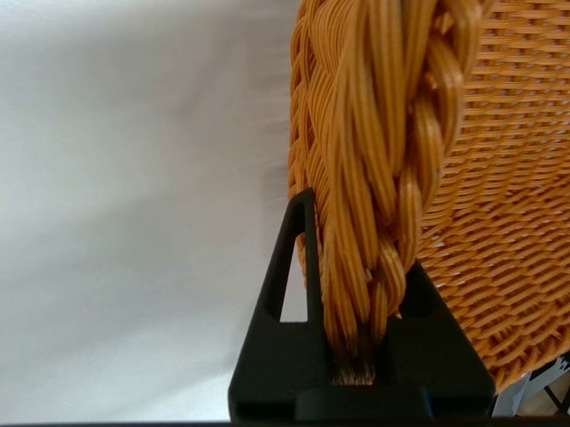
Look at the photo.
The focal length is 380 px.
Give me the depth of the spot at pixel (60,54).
124 millimeters
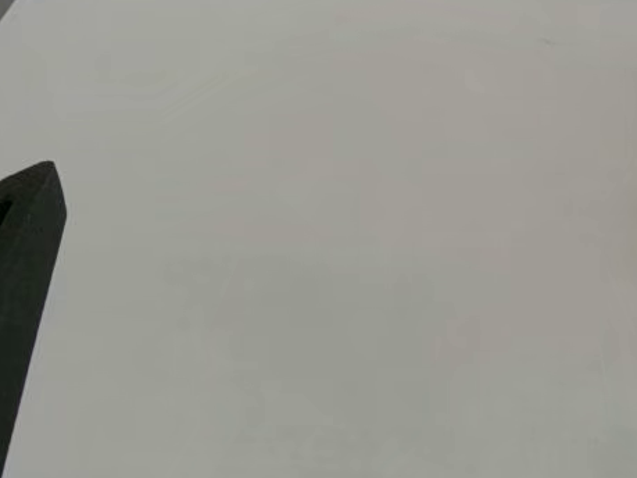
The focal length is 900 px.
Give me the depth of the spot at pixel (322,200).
456 millimeters
